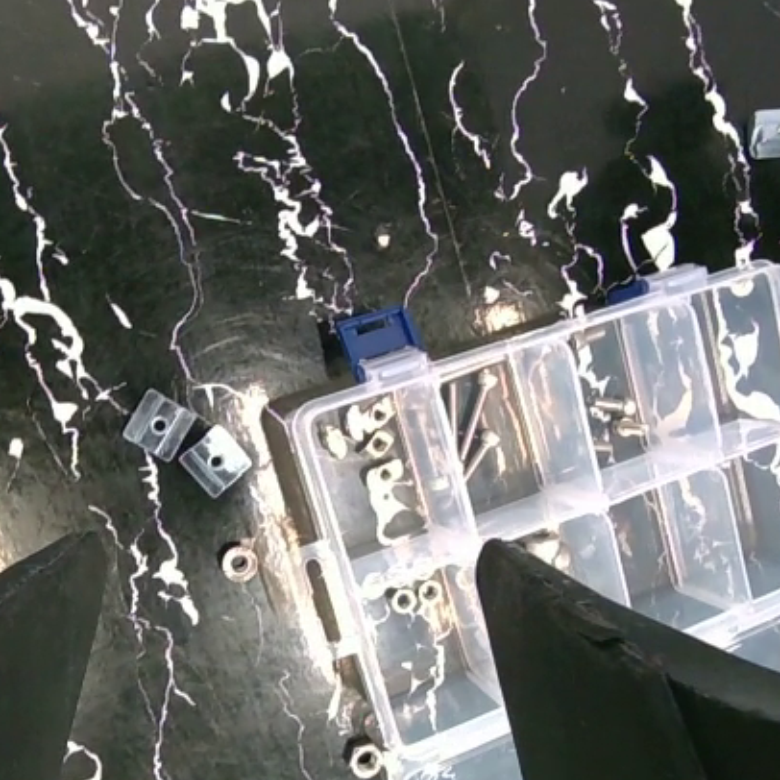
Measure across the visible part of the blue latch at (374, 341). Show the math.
Real size ≈ 2.7 cm
Opposite edges: (346, 353), (414, 325)
Size in pixels = √((414 - 346)² + (353 - 325)²) = 74 px
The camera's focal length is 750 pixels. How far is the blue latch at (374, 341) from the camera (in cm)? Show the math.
Distance from the camera = focal length · real size / size in pixels = 750 · 2.7 / 74 = 27.4 cm
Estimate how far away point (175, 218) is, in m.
0.267
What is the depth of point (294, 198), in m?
0.276
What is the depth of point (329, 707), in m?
0.297
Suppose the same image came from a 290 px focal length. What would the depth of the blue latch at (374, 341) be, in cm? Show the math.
Distance from the camera = focal length · real size / size in pixels = 290 · 2.7 / 74 = 10.6 cm
